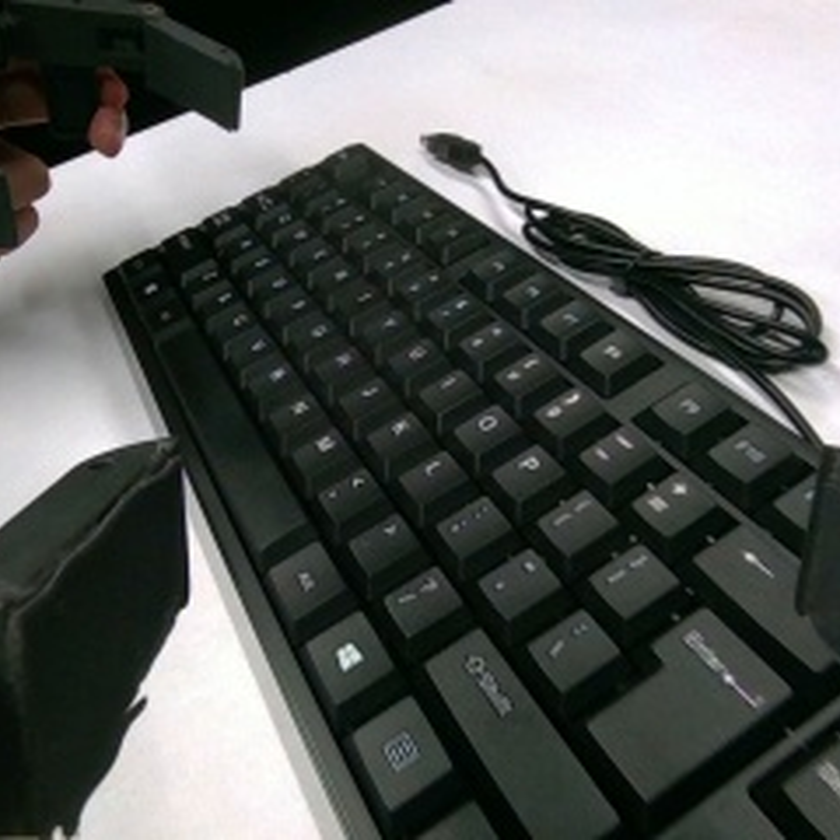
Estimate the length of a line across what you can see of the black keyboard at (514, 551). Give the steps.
Real span ~ 12.9 cm
Edges: (269, 657), (790, 434)
Apparent span = sqrt((790 - 269)**2 + (657 - 434)**2) = 567 px
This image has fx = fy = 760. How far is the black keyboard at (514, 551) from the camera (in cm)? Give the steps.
Depth = focal length * real span / apparent span = 760 * 12.9 / 567 = 17.3 cm
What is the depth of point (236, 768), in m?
0.169
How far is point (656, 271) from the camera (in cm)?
24.4
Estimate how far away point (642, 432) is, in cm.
19.0
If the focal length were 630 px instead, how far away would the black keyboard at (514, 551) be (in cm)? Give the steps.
Depth = focal length * real span / apparent span = 630 * 12.9 / 567 = 14.3 cm
